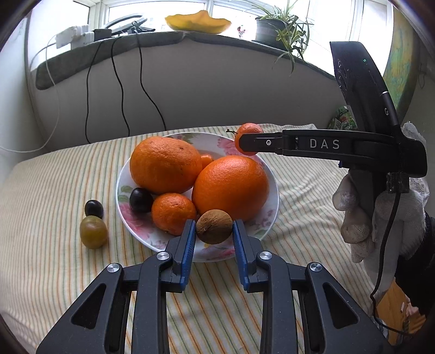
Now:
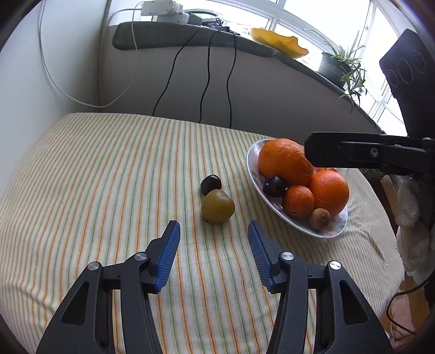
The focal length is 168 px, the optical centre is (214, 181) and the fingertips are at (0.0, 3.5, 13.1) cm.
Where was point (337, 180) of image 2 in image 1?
[230, 170]
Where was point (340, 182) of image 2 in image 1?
[236, 172]
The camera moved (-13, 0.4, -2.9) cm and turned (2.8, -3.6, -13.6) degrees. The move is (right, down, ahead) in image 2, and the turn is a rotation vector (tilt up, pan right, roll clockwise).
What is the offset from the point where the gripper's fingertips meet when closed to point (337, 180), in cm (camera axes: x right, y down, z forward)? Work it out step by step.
In image 1: (230, 170)
Lens distortion: too large to triangulate
Depth by eye ≈ 16.9 cm
Right of the camera ≈ 15.4 cm
Down from the camera ≈ -0.1 cm
From the fingertips = (right, down, depth) − fingertips = (15.4, -0.1, 16.9) − (0.0, 3.5, 13.1) = (15.4, -3.6, 3.8) cm
If I closed now, would that point be between the fingertips? no
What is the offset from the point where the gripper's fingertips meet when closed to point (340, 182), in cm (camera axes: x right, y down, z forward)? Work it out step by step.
In image 1: (236, 172)
Lens distortion: too large to triangulate
Depth by eye ≈ 16.8 cm
Right of the camera ≈ 15.9 cm
Down from the camera ≈ 0.1 cm
From the fingertips = (right, down, depth) − fingertips = (15.9, 0.1, 16.8) − (0.0, 3.5, 13.1) = (15.9, -3.4, 3.7) cm
If I closed now, would that point be between the fingertips? no
